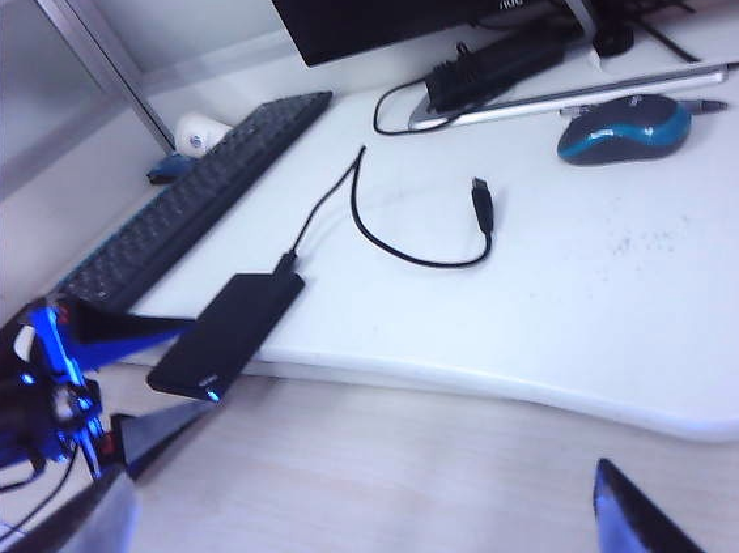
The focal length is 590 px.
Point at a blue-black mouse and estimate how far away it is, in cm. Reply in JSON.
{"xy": [633, 127], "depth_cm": 42.6}
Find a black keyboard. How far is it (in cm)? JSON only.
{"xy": [124, 266], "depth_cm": 61.4}
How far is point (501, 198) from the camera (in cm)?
47.8
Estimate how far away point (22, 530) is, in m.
0.486
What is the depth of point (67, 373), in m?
0.409
